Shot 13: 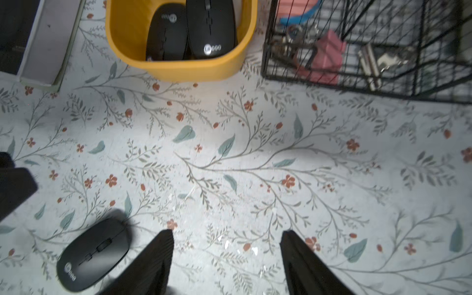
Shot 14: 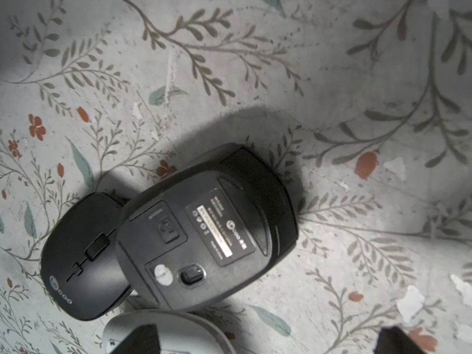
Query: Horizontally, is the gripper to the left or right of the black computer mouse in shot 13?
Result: right
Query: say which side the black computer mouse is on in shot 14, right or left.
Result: left
